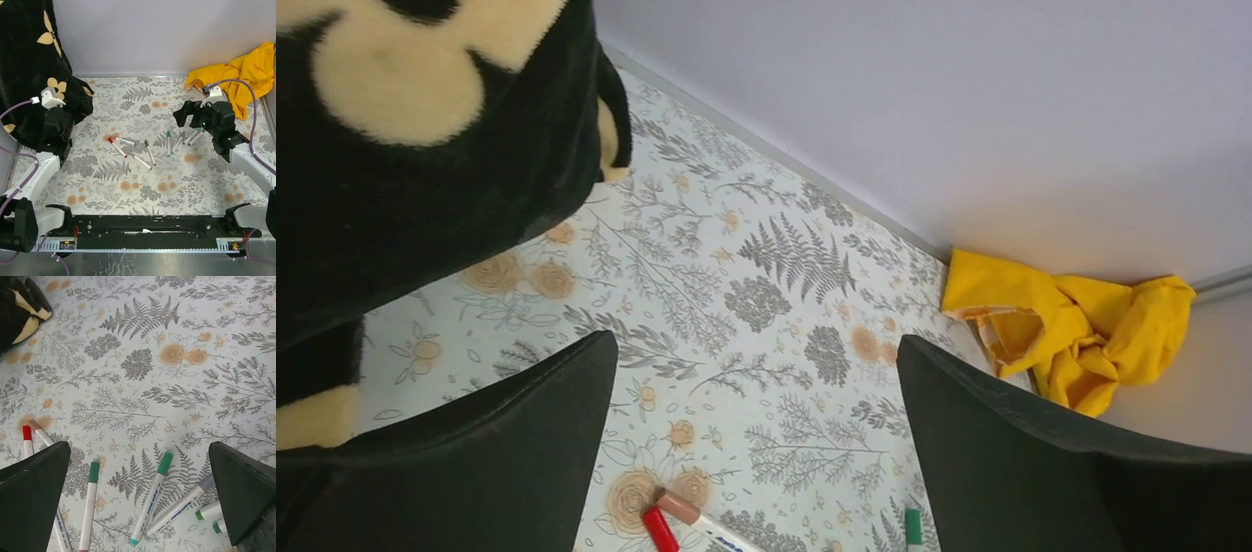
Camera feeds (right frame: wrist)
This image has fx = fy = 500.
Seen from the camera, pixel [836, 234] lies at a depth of 0.573 m.
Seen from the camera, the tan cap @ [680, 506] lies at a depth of 0.329 m.
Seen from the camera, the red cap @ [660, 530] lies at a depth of 0.316 m.
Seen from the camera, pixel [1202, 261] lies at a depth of 0.716 m.
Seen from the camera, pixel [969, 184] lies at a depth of 0.612 m.
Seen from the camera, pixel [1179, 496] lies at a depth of 0.050 m.
